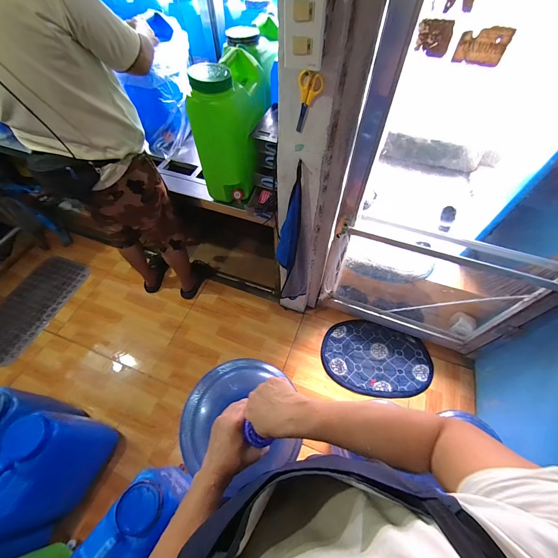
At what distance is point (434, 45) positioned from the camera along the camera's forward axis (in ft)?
1.789

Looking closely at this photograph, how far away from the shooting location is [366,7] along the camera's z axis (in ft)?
1.645

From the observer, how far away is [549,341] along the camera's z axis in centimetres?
95.9

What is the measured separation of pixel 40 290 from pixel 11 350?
337 mm

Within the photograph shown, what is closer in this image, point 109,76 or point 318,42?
point 318,42

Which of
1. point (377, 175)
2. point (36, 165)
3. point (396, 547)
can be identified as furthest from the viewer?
point (377, 175)

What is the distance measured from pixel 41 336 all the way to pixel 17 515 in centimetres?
82.6

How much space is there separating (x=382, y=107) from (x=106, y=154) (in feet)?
2.603

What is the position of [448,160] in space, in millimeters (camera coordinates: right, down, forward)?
(1307, -913, 2107)

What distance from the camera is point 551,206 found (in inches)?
40.42

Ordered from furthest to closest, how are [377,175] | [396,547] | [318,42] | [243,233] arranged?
[377,175], [243,233], [318,42], [396,547]

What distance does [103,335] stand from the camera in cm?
142.7

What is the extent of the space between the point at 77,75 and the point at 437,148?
224.8 centimetres

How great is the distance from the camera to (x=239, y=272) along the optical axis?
1.686 m

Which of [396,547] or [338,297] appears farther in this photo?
[338,297]

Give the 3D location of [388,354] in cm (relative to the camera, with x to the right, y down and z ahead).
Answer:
(55.3, 38.1, 138.1)

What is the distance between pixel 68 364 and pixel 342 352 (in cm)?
135.4

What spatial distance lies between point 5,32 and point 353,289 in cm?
141.5

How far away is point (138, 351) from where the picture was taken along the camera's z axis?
138.0 centimetres

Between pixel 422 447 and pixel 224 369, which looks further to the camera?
pixel 224 369

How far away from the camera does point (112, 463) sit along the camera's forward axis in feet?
3.695

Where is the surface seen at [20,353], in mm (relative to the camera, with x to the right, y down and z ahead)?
(-1274, 367, 1349)

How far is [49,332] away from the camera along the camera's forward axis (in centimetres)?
141.2
